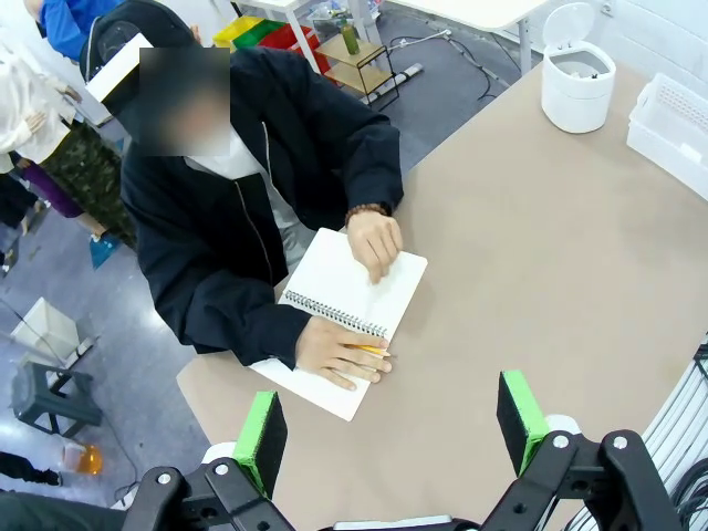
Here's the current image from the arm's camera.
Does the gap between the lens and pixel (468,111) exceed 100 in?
No.
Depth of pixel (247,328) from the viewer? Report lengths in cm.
59.8 cm.
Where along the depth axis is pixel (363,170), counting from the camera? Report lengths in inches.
26.0 in.
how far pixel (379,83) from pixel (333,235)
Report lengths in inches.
63.9 in.
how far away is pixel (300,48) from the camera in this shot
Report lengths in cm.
190.9 cm.
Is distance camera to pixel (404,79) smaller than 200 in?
Yes.
